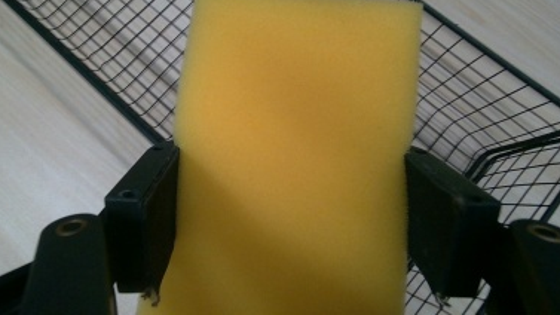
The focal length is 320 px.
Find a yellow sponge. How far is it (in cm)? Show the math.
Position in the image: (294, 110)
Edges: (182, 150), (401, 163)
Size in pixels = √((401 - 182)² + (163 - 150)²) = 219 px
Real size ≈ 5.6 cm
Depth = focal length · real size / size in pixels = 320 · 5.6 / 219 = 8.2 cm
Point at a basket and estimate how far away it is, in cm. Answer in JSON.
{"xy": [107, 6], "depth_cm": 25.6}
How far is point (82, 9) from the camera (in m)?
0.256
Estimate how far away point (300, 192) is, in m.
0.081
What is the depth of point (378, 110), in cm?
8.1
